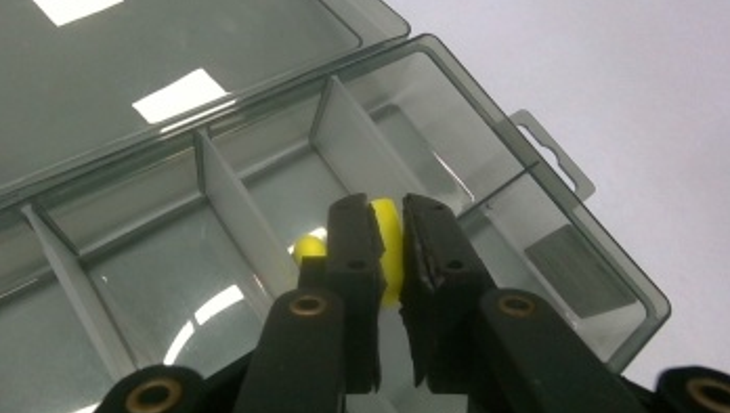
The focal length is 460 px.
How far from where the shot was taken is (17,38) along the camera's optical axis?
169 millimetres

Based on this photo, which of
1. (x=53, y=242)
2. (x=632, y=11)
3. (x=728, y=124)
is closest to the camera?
(x=53, y=242)

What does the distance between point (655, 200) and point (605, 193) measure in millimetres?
30

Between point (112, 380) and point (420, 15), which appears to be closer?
point (112, 380)

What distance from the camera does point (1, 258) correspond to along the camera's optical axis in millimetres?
136

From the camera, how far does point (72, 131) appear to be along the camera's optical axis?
16.1cm

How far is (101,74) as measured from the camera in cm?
17.3

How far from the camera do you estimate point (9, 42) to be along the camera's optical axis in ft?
0.55

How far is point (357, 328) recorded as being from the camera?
0.251ft

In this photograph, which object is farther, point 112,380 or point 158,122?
point 158,122

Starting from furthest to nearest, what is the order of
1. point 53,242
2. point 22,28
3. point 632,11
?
point 632,11 > point 22,28 > point 53,242

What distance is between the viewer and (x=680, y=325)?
0.20m

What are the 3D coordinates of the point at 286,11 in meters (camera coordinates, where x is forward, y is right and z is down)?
(0.215, -0.038, -0.093)

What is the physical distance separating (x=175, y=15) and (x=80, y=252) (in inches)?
4.40

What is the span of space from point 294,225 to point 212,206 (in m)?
0.03

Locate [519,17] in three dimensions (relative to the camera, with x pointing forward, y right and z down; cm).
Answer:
(26.2, 8.7, -10.7)

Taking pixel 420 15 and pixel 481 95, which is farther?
pixel 420 15

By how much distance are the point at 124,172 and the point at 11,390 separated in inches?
2.79

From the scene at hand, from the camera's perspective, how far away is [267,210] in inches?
6.68

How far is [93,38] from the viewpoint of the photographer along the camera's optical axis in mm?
179

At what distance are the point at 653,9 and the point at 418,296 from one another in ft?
1.05

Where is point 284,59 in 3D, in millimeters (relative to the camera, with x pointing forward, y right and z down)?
(202, -36, -66)

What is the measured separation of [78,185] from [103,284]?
0.04 m
